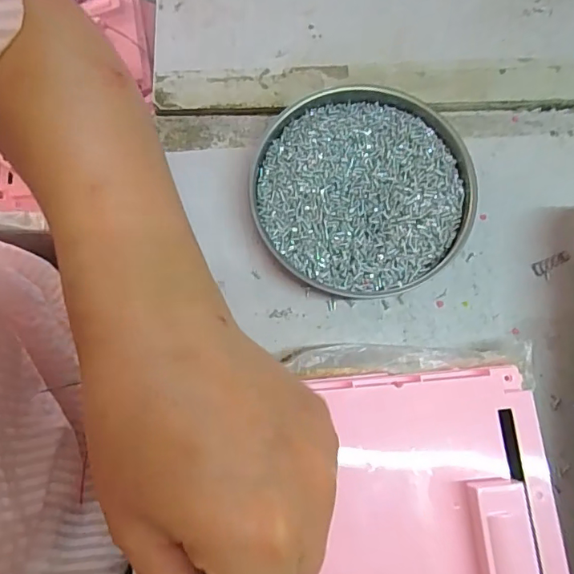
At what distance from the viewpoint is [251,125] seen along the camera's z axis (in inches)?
13.90

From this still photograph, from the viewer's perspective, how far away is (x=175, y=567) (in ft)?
0.561

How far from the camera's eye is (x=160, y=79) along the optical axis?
354mm

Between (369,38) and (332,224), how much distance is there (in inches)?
5.56

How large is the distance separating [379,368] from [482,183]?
0.496 feet

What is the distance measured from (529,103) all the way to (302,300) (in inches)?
8.06

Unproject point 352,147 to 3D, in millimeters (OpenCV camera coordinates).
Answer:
(42, -89, 332)

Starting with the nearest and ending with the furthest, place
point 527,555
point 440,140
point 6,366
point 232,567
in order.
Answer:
point 232,567, point 527,555, point 6,366, point 440,140

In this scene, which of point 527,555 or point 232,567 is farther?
point 527,555

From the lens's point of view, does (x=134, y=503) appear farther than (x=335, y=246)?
No

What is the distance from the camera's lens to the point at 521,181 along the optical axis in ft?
1.130

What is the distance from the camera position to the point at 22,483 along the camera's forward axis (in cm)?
29.1

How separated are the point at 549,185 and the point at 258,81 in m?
0.207

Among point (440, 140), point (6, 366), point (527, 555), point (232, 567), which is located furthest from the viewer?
point (440, 140)

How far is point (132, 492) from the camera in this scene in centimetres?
15.6

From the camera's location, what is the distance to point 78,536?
328 millimetres

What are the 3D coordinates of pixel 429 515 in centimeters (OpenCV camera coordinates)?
(6.7, 10.8, 24.4)

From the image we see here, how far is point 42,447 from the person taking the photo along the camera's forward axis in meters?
0.311

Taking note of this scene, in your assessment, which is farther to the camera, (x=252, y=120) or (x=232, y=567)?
(x=252, y=120)

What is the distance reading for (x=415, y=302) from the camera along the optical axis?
12.85 inches

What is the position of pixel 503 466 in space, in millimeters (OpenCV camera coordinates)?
(103, 85, 247)

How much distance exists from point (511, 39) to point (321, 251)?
203 millimetres

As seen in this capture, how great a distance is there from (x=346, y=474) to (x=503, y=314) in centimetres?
15.0
